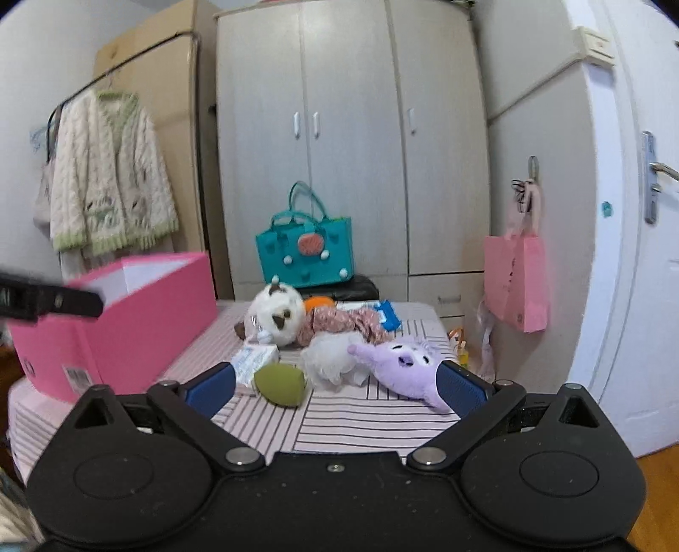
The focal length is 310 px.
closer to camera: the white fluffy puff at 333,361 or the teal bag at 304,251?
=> white fluffy puff
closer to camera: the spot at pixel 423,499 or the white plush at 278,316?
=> spot at pixel 423,499
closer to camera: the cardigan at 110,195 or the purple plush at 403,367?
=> purple plush
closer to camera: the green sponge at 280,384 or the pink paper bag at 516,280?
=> green sponge
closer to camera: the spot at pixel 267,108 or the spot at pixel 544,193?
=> spot at pixel 544,193
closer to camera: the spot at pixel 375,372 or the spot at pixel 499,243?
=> spot at pixel 375,372
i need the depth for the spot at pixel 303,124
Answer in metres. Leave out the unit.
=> 1.064
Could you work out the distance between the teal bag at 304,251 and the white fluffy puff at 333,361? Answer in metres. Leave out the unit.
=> 0.738
